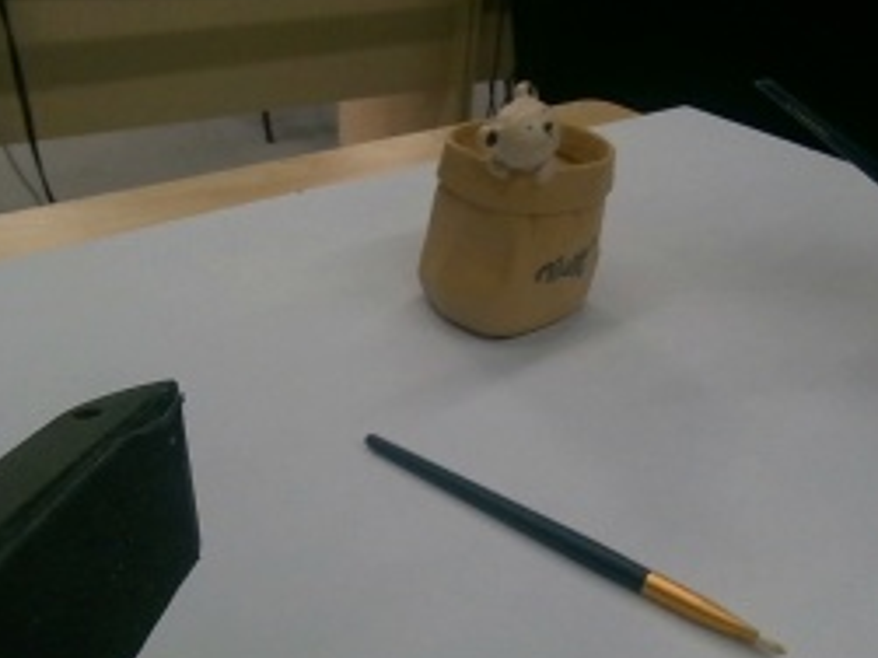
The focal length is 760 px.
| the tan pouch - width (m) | 0.074 |
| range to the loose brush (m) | 0.243 |
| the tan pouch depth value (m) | 0.314 |
